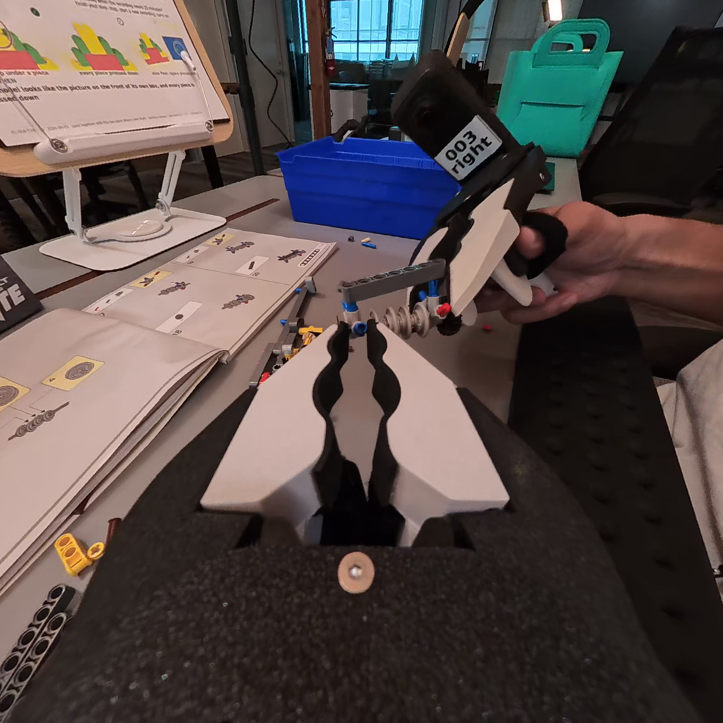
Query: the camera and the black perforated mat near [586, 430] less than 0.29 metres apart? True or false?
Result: True.
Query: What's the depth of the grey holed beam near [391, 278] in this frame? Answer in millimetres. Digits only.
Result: 141
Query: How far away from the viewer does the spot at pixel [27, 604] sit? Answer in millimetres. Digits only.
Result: 149
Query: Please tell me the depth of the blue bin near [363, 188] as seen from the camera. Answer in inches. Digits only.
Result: 18.1
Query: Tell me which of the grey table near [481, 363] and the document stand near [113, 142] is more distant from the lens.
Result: document stand
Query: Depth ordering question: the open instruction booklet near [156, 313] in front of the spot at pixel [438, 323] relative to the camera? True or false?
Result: False.
